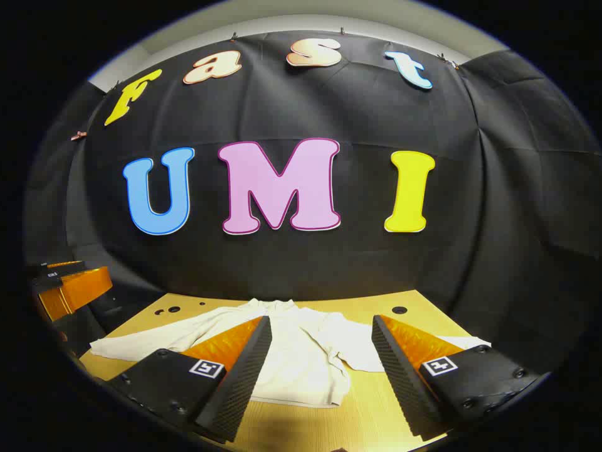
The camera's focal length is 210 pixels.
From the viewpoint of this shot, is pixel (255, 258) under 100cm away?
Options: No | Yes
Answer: Yes
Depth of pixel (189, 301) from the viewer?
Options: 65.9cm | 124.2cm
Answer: 65.9cm
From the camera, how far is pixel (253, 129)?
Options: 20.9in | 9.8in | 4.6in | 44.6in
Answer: 20.9in
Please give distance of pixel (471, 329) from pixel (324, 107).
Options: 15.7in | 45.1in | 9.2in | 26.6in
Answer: 45.1in
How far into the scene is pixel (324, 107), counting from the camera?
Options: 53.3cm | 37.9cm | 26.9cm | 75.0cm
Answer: 53.3cm
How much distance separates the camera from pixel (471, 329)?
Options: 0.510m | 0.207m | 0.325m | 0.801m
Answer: 0.510m
